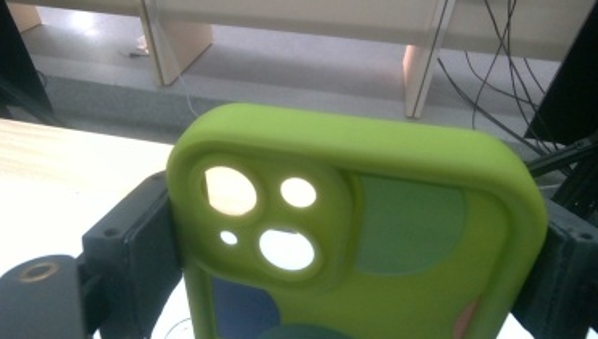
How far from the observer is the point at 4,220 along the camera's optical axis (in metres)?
0.26

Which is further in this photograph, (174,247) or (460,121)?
(460,121)

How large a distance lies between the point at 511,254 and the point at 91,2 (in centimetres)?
181.9

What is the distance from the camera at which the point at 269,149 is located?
0.07 meters

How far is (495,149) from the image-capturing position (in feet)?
0.22

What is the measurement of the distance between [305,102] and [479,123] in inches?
30.47

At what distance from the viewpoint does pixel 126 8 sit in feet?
4.75

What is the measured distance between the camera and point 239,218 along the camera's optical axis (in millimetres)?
79

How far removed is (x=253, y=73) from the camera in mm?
1803

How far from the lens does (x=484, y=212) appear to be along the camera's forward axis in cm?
6.8

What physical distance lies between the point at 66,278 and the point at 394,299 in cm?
6.5

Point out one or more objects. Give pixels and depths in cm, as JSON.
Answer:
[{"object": "lime-green phone case", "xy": [402, 210], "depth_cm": 7.1}]

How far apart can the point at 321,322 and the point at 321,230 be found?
0.088 feet

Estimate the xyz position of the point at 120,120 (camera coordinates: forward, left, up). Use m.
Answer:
(1.453, 0.753, 0.207)

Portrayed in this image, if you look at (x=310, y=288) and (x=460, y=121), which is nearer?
(x=310, y=288)

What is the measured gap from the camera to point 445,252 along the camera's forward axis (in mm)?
73

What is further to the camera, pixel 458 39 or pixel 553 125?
pixel 458 39

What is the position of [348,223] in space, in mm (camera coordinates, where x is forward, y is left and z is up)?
(73, -10, -11)
